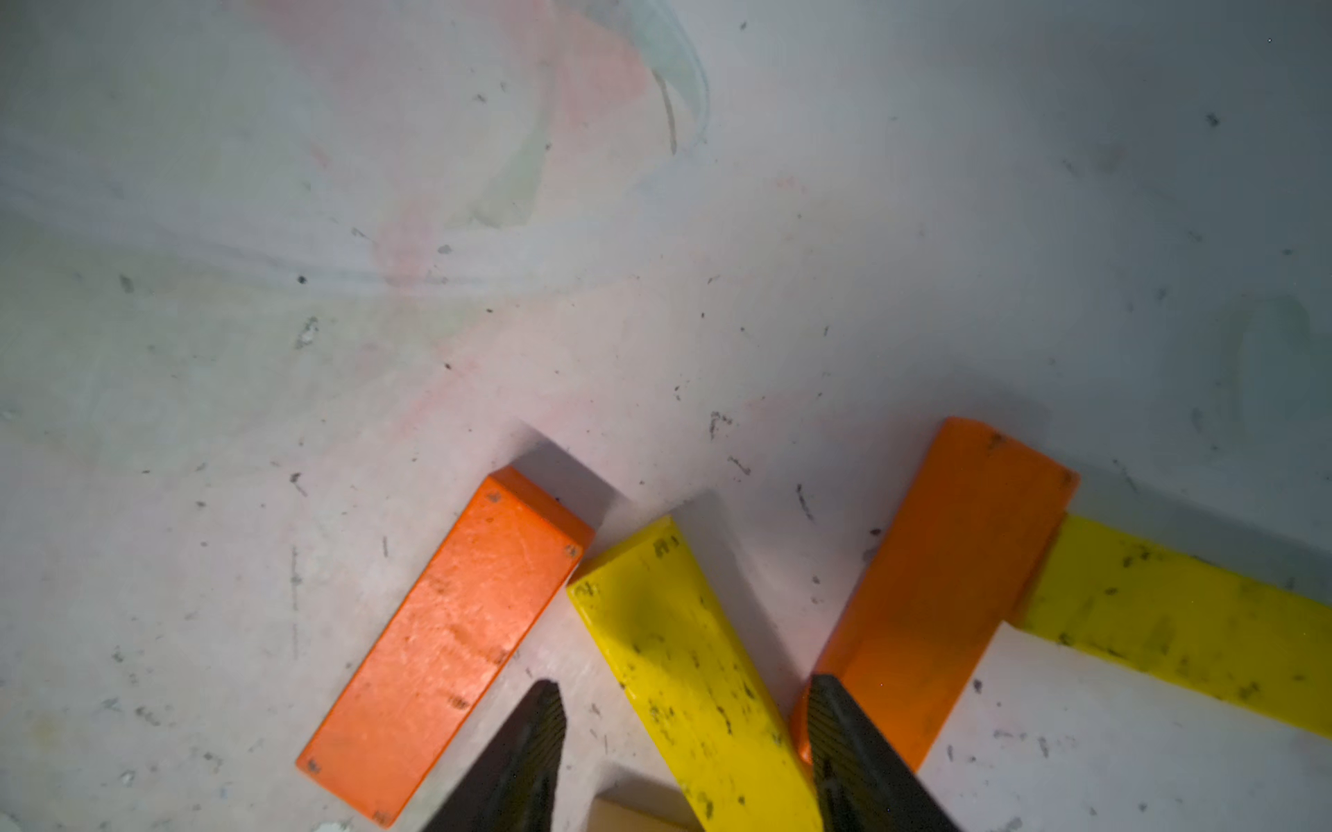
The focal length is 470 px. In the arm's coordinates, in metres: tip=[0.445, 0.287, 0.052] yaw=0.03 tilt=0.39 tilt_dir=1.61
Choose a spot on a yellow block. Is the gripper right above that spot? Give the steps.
Yellow block: at (684, 634)
Spot straight below the gripper: (675, 642)
Error right in the picture ≈ 0.002 m
Error up in the picture ≈ 0.002 m
Picture right, in the arm's axes = (cos(yaw), sin(yaw)) = (cos(0.03), sin(0.03)) = (1.000, 0.030)
Picture up, in the arm's axes = (-sin(yaw), cos(yaw)) = (-0.030, 1.000)
Move = error right × picture right + error up × picture up = 0.002 × (1.000, 0.030) + 0.002 × (-0.030, 1.000) = (0.002, 0.002) m
New position = tip + move = (0.445, 0.287) + (0.002, 0.002) = (0.447, 0.289) m
Length of the move = √(0.002² + 0.002²) = 0.003 m
Lined up (within 0.02 m)? 0.003 < 0.02, so yes
